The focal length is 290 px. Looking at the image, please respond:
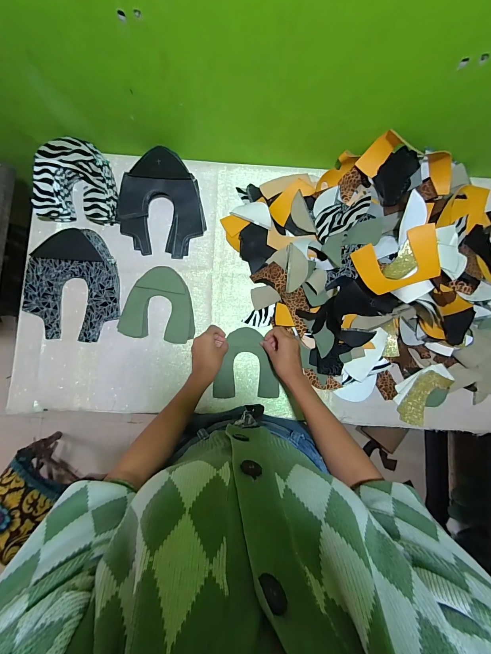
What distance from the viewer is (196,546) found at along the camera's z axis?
213 mm

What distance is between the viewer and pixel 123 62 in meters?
0.47

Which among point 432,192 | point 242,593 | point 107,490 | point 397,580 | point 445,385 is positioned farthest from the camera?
point 445,385

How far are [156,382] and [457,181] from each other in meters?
0.83

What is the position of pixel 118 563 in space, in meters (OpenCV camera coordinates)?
(-0.092, 0.172, 0.208)

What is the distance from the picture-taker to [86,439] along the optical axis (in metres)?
1.33

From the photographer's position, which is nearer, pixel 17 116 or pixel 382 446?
pixel 17 116

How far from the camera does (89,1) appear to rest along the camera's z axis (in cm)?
38.9

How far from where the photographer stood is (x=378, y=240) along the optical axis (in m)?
0.60

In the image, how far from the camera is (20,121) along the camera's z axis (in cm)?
61.1

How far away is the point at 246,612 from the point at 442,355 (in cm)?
65.5

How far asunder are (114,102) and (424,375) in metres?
0.85

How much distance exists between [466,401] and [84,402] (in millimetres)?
855

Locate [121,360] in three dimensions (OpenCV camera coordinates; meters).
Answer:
(-0.279, 0.075, 0.641)

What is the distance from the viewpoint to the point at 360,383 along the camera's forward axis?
0.65m

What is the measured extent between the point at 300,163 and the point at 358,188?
151 millimetres

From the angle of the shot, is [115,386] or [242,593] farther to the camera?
[115,386]

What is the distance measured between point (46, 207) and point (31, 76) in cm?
22.4

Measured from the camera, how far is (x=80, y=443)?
1323 millimetres

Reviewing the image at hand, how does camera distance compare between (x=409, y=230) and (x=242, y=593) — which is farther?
(x=409, y=230)

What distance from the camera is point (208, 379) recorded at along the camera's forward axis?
537mm

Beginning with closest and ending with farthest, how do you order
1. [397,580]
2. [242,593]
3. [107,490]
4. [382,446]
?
[242,593], [397,580], [107,490], [382,446]

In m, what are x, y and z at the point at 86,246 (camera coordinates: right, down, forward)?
(-0.337, -0.170, 0.606)
